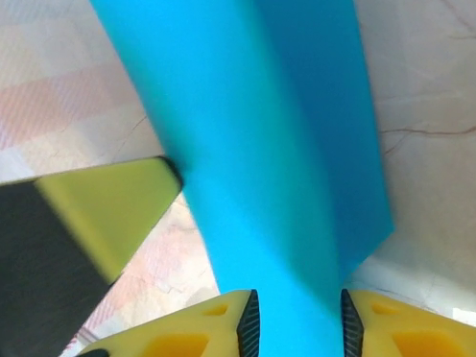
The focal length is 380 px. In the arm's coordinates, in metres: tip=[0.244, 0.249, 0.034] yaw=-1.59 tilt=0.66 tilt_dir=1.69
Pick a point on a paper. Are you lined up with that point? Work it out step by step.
Paper: pixel (250, 127)
Spot straight below the gripper: (336, 267)
Gap right in the image ≈ -0.033 m
Gap up in the image ≈ 0.032 m
Image right, in the arm's axes = (cos(yaw), sin(yaw)) = (cos(-1.59), sin(-1.59)) = (-0.019, -1.000)
Image up, in the arm's axes = (-sin(yaw), cos(yaw)) = (1.000, -0.019)
Move = gap right × image right + gap up × image up = -0.033 × (-0.019, -1.000) + 0.032 × (1.000, -0.019) = (0.033, 0.032) m
New position = tip + move = (0.244, 0.249) + (0.033, 0.032) = (0.277, 0.281) m
Distance to move = √(0.033² + 0.032²) = 0.046 m
Lined up (within 0.02 m)? 0.046 ≥ 0.02, so no
